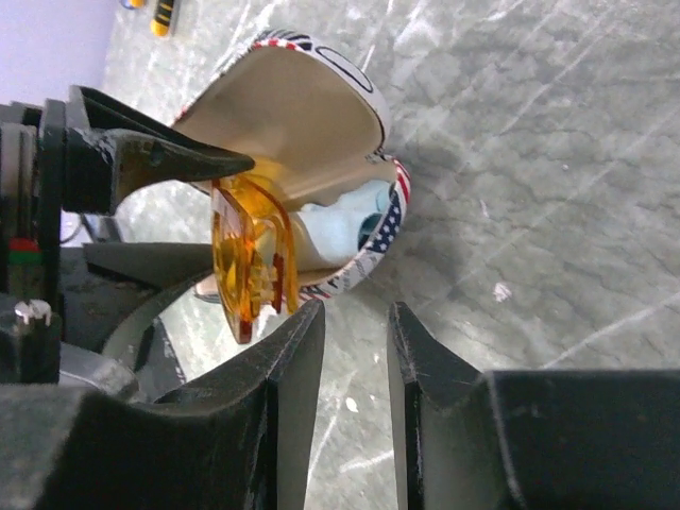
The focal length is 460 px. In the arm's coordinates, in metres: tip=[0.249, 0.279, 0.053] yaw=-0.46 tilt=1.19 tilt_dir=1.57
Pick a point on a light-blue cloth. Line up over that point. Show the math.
Light-blue cloth: at (336, 223)
Spot straight below the gripper: (356, 310)
Error right in the image ≈ -0.038 m
Error up in the image ≈ 0.036 m
Image right, in the arm's axes = (cos(yaw), sin(yaw)) = (cos(-0.46), sin(-0.46)) = (0.896, -0.444)
Image up, in the arm's axes = (-sin(yaw), cos(yaw)) = (0.444, 0.896)
Move = error right × image right + error up × image up = -0.038 × (0.896, -0.444) + 0.036 × (0.444, 0.896) = (-0.018, 0.049) m
New position = tip + move = (0.249, 0.279) + (-0.018, 0.049) = (0.231, 0.328) m
Length of the move = √((-0.018)² + 0.049²) = 0.052 m
Lined up already (within 0.02 m)? 0.052 ≥ 0.02, so no
